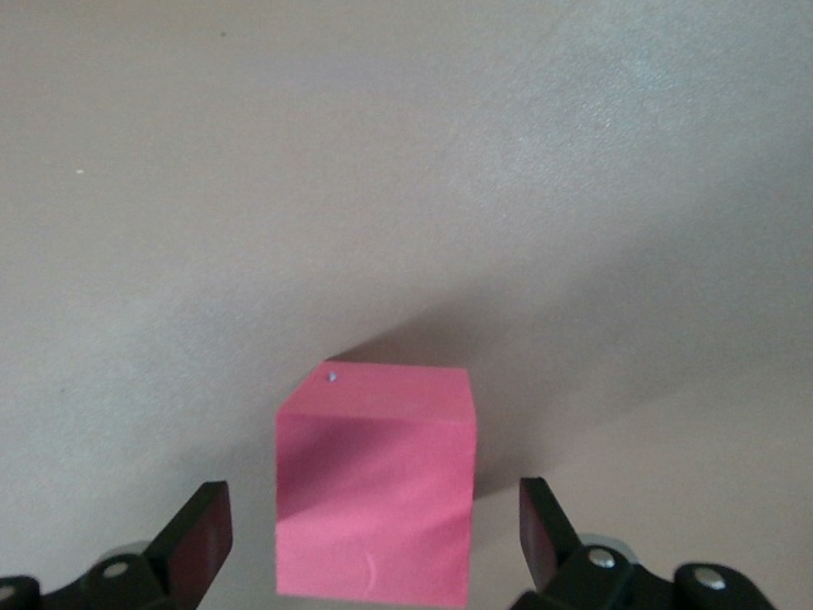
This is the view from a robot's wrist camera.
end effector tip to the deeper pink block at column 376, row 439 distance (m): 0.034
